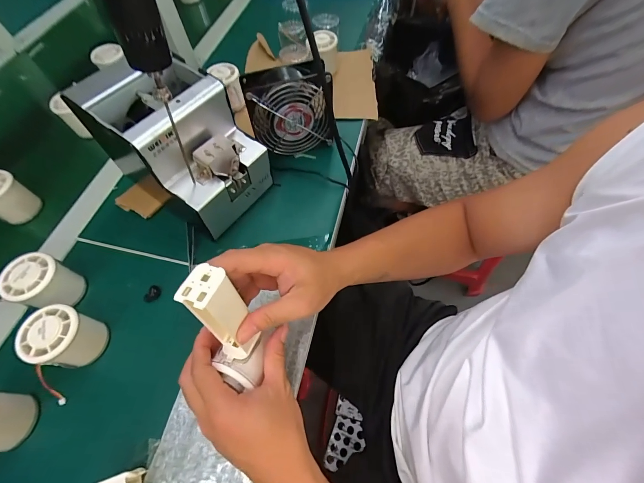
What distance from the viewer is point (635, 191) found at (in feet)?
0.64

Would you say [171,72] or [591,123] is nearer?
[171,72]

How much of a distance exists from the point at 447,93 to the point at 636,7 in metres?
0.39

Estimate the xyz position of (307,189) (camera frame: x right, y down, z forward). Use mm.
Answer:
(-22, -80, 462)

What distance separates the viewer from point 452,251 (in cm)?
38.4

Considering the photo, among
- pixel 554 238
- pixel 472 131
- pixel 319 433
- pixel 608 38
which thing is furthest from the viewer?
pixel 472 131

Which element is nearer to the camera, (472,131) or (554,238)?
(554,238)

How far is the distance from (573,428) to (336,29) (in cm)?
72.5

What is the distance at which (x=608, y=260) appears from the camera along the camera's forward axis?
20.2 cm

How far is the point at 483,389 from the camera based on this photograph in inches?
11.21

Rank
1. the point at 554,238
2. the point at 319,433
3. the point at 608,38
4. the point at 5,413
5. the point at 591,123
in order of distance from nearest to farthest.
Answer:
the point at 554,238 → the point at 5,413 → the point at 608,38 → the point at 591,123 → the point at 319,433

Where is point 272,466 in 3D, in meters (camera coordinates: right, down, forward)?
(-0.041, 0.183, 0.249)

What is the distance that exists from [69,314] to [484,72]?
2.239ft

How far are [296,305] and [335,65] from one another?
20.66 inches

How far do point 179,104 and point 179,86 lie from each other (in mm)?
88

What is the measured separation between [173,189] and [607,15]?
0.58 m

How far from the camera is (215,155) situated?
1.159 ft

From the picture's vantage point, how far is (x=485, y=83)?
532 mm

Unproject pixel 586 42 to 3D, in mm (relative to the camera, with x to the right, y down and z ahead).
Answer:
(363, -274, 420)

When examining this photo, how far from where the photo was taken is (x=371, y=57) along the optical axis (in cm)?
63.1

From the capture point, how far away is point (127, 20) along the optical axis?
0.21 meters

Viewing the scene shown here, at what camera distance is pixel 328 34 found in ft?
1.85
